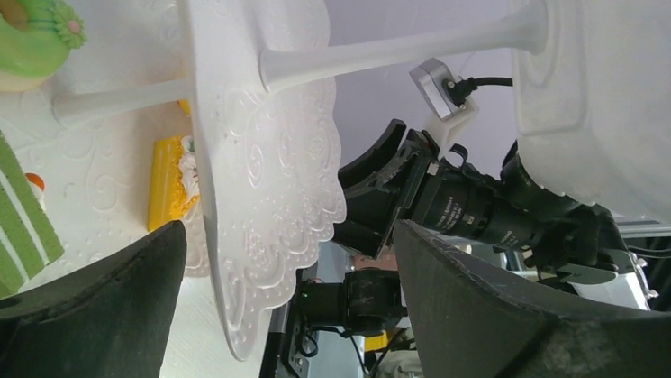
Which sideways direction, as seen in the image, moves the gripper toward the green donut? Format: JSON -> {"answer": "left"}
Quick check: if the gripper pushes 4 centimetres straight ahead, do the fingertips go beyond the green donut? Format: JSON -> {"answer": false}
